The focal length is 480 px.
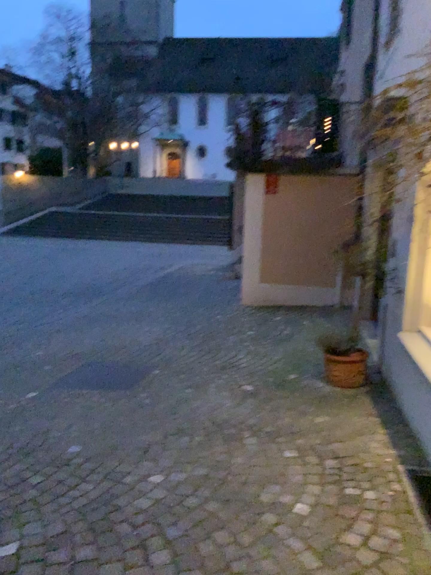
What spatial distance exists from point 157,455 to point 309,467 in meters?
0.92

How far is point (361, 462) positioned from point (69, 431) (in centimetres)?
197

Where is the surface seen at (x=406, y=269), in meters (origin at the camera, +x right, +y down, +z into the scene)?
(1.39, -0.08, 3.45)

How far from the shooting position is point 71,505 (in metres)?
2.42

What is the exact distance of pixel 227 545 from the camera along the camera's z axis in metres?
2.07

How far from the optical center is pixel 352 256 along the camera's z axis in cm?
402

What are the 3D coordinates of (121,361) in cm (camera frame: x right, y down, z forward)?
(-96, 83, 491)

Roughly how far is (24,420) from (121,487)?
138 cm

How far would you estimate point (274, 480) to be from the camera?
8.47 ft

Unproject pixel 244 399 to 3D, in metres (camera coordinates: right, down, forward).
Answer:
(0.24, 0.96, 3.84)

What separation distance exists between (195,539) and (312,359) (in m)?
2.90

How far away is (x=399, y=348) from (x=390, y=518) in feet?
4.64

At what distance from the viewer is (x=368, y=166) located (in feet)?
10.8

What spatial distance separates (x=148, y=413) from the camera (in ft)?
12.0

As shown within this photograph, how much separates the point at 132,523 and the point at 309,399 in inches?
77.0

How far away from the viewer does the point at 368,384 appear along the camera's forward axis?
4.12 metres

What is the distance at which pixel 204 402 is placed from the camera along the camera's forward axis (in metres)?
3.83

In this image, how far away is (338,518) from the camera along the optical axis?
2.23 meters
